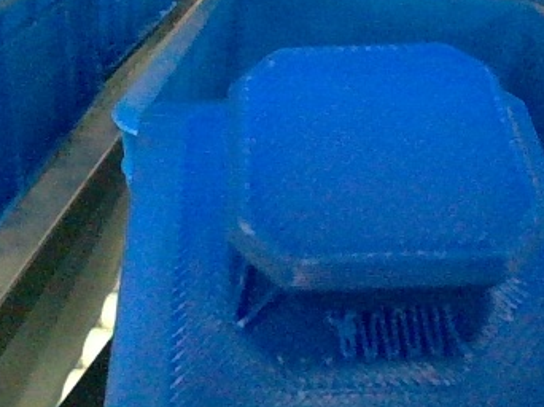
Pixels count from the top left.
From the viewpoint of this photo, the spot at (244, 274) is 62 millimeters away.
In camera coordinates, the spot at (468, 306) has a depth of 62 millimeters.
In camera coordinates, the spot at (377, 180) has a depth of 61 millimeters.
Measured from the camera, the spot at (392, 375) is 61 millimeters away.
The spot at (34, 220) has a depth from the camera of 469 millimeters.
From where the picture was taken, the spot at (396, 178) is about 61 millimeters away.
